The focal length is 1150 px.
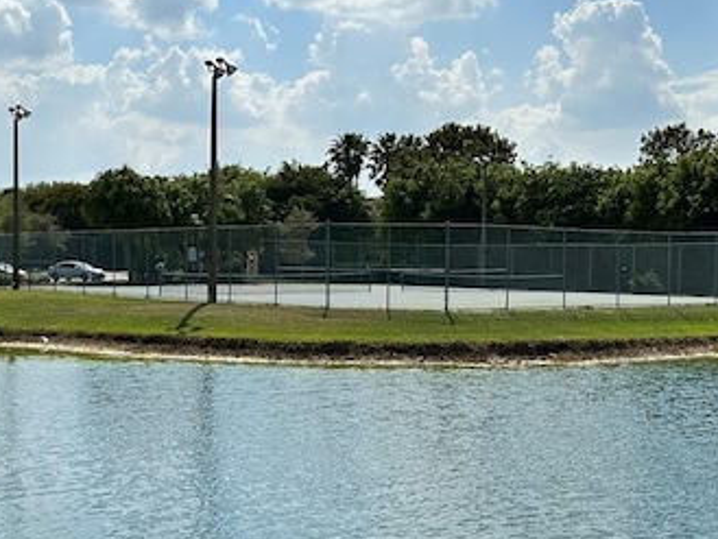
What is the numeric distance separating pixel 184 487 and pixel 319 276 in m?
41.6

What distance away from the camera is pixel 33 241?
59319mm

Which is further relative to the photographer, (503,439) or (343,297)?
(343,297)

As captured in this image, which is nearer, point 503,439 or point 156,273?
point 503,439

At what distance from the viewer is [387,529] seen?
45.4 feet

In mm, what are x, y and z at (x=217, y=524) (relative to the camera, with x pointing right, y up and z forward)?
(-1715, -3075, 13791)

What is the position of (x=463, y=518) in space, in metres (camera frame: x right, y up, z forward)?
(1.28, -3.08, 14.51)

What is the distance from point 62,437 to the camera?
19.5 metres

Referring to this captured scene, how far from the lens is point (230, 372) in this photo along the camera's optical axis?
30.3 m

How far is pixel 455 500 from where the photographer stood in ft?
50.7

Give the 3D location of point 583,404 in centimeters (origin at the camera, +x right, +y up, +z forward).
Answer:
(474, -287, 2505)

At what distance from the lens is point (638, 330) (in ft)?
127

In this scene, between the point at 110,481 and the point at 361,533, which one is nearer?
the point at 361,533

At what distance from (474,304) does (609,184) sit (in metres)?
35.3

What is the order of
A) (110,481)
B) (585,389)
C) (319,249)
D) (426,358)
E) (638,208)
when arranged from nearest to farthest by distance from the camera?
(110,481) → (585,389) → (426,358) → (319,249) → (638,208)

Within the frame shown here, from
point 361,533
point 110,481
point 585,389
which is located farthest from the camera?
point 585,389

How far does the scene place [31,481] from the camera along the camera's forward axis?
1598 centimetres

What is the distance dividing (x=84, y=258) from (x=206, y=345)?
25831 millimetres

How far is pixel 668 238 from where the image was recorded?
55447 millimetres

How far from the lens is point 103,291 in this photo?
50.6 metres

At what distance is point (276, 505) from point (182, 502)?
1.22m

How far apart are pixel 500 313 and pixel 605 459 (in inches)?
809

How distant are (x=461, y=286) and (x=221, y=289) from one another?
13.5 m
